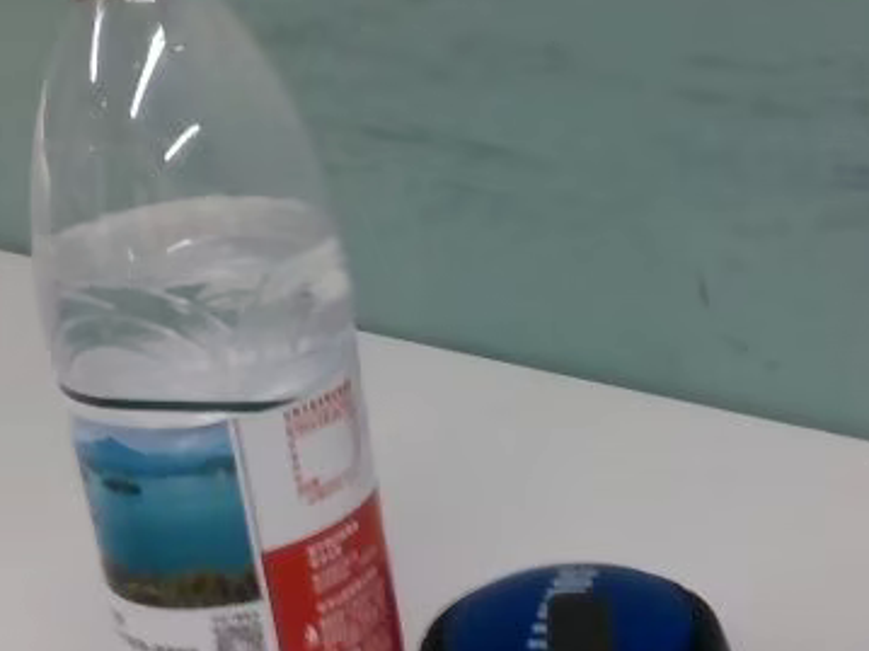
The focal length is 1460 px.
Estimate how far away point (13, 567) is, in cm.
51.4
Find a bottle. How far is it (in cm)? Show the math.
Pixel: (185, 238)
Endpoints: (69, 404), (355, 341)
Span in pixels = sqrt((355 - 69)^2 + (404 - 341)^2) = 293 px
True span ≈ 5.9 cm
Distance from the camera = focal length * true span / span in pixels = 1460 * 5.9 / 293 = 29.4 cm
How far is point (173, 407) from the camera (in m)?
0.288
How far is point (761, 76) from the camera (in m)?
0.530
